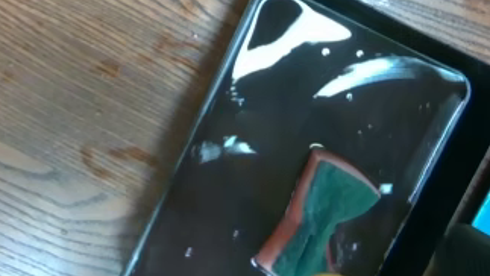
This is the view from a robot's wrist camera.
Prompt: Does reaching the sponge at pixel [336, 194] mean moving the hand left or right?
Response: Right.

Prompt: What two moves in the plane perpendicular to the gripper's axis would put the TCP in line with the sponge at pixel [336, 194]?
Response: 9.8 cm to the right / 16.6 cm down.

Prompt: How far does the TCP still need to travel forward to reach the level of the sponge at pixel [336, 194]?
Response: 21.2 cm.

